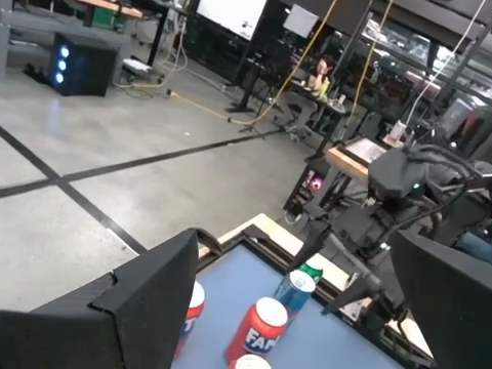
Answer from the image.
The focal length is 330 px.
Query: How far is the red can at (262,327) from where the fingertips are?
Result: ~43.4cm.
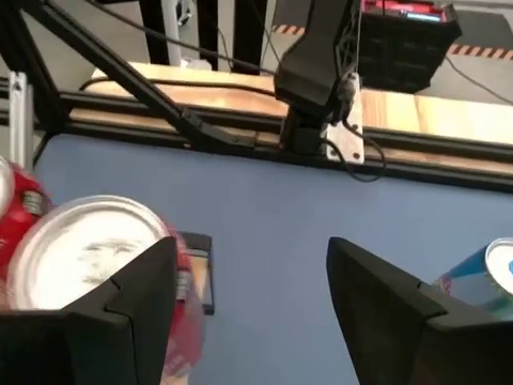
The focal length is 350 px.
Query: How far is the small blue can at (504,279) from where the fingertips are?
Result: ~25.6cm.
